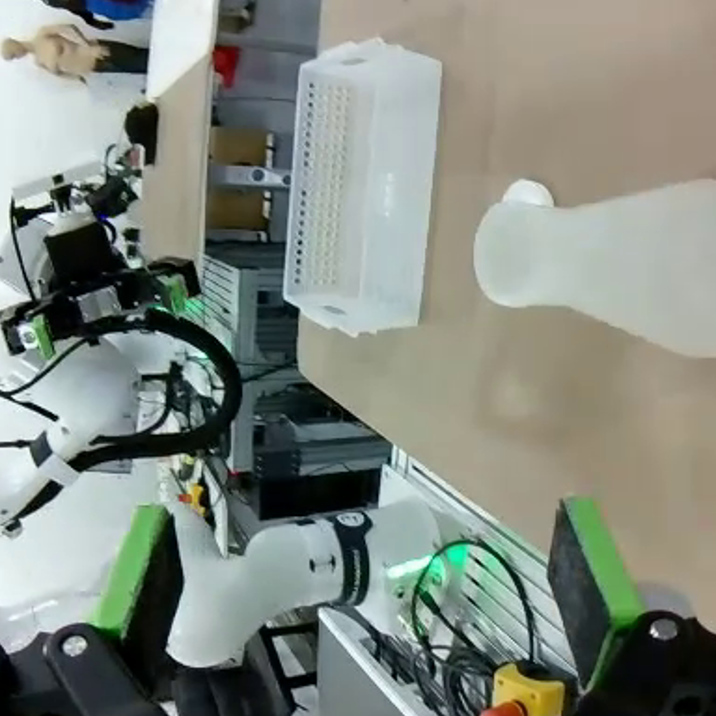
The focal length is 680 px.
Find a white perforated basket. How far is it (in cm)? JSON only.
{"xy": [342, 234], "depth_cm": 81.0}
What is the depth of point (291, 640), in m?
3.26
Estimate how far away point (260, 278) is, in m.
1.88
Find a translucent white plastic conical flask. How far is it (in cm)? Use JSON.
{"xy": [672, 265], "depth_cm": 29.8}
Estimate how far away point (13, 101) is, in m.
3.99
